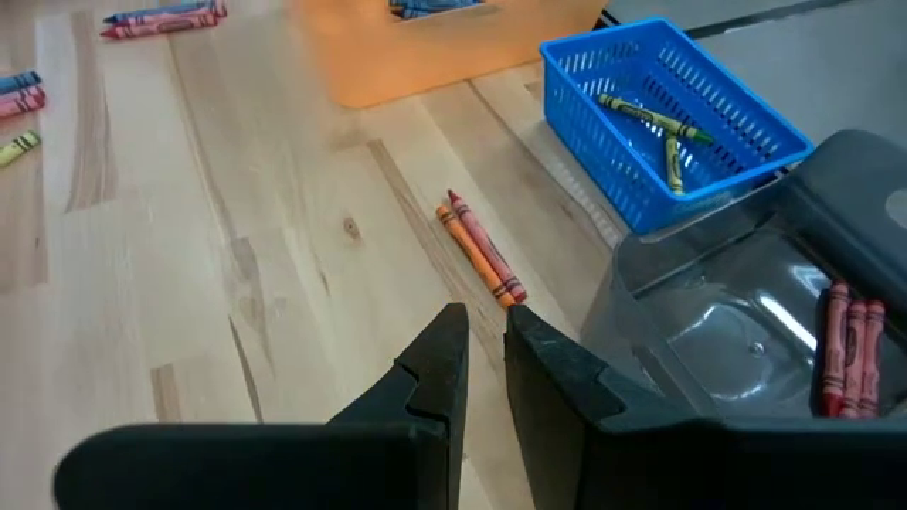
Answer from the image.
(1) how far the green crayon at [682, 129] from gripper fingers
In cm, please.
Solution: My estimate: 30 cm.
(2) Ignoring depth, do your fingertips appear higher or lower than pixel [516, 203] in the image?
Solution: In the image, the fingertips appear lower than pixel [516, 203].
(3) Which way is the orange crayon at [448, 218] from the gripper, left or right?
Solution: Confirmed: left.
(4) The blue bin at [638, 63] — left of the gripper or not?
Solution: No.
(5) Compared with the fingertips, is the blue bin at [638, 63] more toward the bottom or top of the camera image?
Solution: The blue bin at [638, 63] is closer to the top edge than the fingertips.
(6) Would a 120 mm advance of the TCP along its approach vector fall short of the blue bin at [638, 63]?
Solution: Yes.
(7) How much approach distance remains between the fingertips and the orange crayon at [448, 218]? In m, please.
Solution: About 0.19 m, forward only.
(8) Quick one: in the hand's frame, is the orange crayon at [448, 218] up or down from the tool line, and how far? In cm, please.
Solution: Move the gripper 3 cm down.
